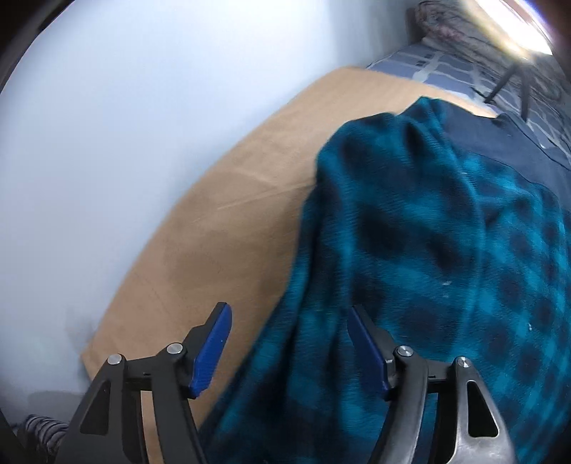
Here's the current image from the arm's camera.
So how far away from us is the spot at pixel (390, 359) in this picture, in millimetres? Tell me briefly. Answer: The spot at pixel (390, 359) sits 66 millimetres from the camera.
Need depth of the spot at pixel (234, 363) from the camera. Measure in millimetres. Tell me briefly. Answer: The distance from the camera to the spot at pixel (234, 363) is 171 millimetres.
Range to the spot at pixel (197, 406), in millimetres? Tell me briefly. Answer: The distance between the lens and the spot at pixel (197, 406) is 159 millimetres.
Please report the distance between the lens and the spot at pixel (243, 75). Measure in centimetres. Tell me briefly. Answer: The spot at pixel (243, 75) lies at roughly 24.3 centimetres from the camera.
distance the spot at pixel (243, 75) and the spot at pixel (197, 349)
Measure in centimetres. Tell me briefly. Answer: The spot at pixel (243, 75) and the spot at pixel (197, 349) are 33.6 centimetres apart.
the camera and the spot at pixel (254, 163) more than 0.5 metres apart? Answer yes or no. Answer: no
